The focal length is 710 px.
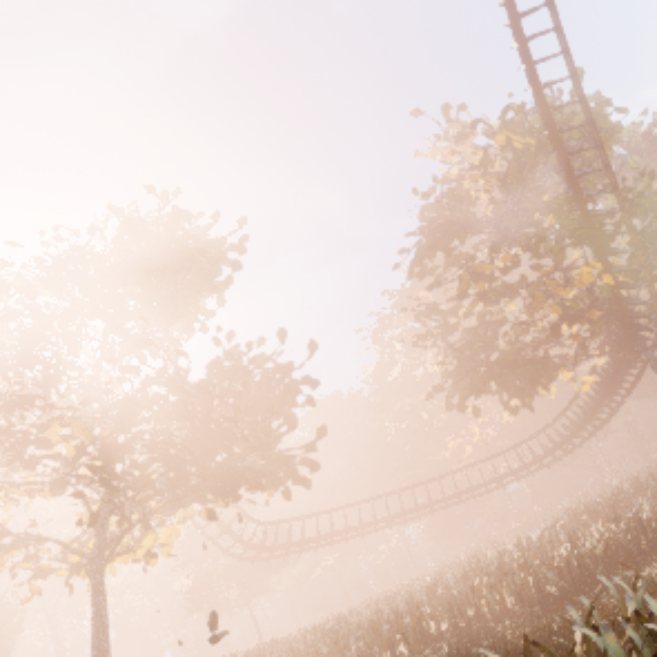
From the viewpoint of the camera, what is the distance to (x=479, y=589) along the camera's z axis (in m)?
25.7

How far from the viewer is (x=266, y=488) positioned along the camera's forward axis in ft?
77.6

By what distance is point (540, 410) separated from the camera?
74.3m

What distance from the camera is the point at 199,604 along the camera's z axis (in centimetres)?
5398

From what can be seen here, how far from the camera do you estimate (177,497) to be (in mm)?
20641

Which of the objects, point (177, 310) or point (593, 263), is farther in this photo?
point (593, 263)

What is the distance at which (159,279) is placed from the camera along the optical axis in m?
22.4

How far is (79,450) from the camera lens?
19.8m

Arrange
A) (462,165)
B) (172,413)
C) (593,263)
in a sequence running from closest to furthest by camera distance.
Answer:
(172,413) < (593,263) < (462,165)

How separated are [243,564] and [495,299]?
30.6 metres

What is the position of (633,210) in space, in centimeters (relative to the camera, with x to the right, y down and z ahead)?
(1258, -488, 2776)

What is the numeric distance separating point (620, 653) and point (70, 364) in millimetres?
18784

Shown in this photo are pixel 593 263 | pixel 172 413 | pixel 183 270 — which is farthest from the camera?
pixel 593 263

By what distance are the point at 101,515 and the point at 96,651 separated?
3.25m

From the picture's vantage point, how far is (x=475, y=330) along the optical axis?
1342 inches

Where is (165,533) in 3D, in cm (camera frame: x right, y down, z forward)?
(-522, 650, 2597)

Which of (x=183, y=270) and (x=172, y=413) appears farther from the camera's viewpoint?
(x=183, y=270)

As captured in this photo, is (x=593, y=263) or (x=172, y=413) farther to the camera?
(x=593, y=263)

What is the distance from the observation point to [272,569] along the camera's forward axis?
5355 centimetres

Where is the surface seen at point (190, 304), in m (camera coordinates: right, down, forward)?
(-4.21, -0.95, 23.05)

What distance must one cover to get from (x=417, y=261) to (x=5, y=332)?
18327 millimetres

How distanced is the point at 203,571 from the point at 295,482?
35118 millimetres

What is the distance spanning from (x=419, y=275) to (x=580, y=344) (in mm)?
7798
